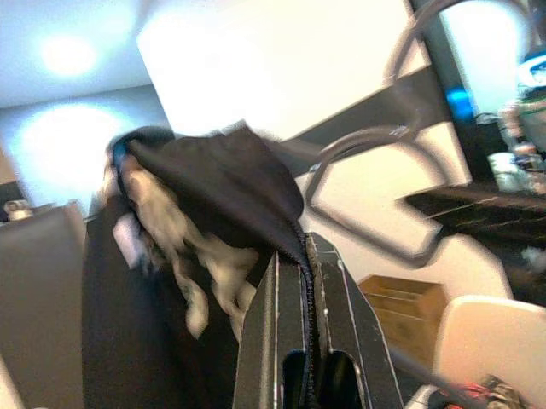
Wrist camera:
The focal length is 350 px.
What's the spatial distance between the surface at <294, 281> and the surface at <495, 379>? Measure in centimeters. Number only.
81.2

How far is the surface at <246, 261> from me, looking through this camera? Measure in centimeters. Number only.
11.1

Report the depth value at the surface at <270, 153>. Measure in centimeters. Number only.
12.0

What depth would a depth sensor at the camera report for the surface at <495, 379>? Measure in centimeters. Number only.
67.4

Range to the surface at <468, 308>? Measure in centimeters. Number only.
72.4

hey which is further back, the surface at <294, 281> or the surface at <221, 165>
surface at <221, 165>

